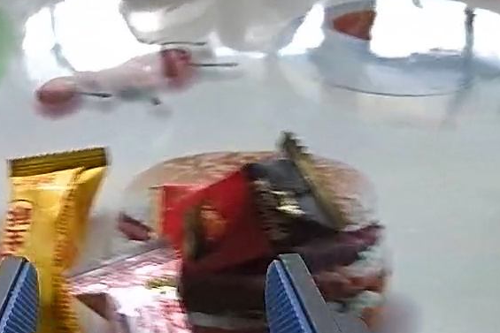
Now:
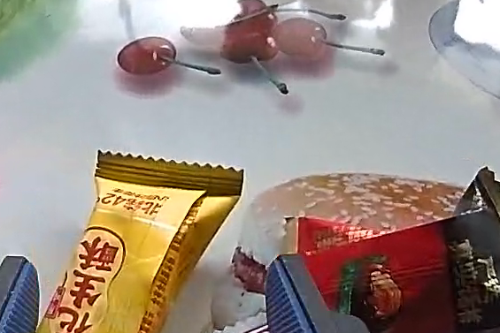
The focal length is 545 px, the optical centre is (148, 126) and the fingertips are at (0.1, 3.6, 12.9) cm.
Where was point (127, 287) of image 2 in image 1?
[41, 226]
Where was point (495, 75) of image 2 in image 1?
[332, 68]
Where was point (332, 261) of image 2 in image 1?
[181, 210]
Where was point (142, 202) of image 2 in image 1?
[48, 180]
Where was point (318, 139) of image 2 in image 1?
[185, 133]
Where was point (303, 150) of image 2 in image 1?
[173, 142]
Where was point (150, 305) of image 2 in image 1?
[54, 240]
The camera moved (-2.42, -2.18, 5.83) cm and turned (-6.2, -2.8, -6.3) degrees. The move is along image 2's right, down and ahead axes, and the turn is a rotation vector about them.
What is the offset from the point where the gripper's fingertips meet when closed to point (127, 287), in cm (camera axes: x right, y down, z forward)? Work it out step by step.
In image 1: (41, 226)
Lens distortion: small
Without the rotation = (41, 226) rotated by (6.2, 2.8, 6.3) degrees = (63, 155)
Parallax in y = 155 - 287 = -132 px
Pixels from centre = 155 - 126 = 29 px
Depth = (focal length * move down - pixels from centre * move ahead) / parallax = (545 * (-2.18) - 29 * 5.83) / (-132) = (-1188.1 - 169.07) / (-132) = -1357.17 / (-132) = 10.3 cm
Right of the camera = (x - centre x) * depth / focal length = (127 - 148) * 10.3 / 545 = -0.4 cm
Down from the camera = (y - centre y) * depth / focal length = (287 - 126) * 10.3 / 545 = 3.0 cm
Offset = (right, down, depth) - fingertips = (-0.4, 3.0, 10.3) - (0.1, 3.6, 12.9) = (-0.5, -0.6, -2.6) cm
Would closing now pinch that exact spot? maybe
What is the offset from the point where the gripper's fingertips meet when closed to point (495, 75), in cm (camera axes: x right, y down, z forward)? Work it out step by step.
In image 1: (332, 68)
Lens distortion: too large to triangulate
Depth by eye ≈ 15.6 cm
Right of the camera ≈ 11.7 cm
Down from the camera ≈ -1.7 cm
Offset = (right, down, depth) - fingertips = (11.7, -1.7, 15.6) - (0.1, 3.6, 12.9) = (11.6, -5.3, 2.7) cm
Would closing now pinch that exact spot? no
